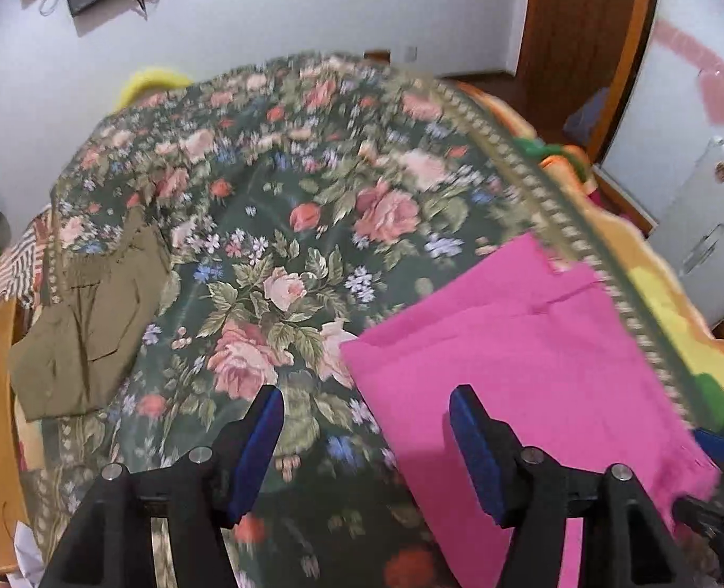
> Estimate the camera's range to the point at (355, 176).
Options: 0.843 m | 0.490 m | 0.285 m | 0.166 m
0.285 m
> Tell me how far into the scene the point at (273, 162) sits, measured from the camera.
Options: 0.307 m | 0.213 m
0.307 m
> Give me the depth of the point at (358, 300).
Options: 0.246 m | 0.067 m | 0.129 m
0.246 m
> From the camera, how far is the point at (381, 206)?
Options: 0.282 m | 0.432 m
0.282 m
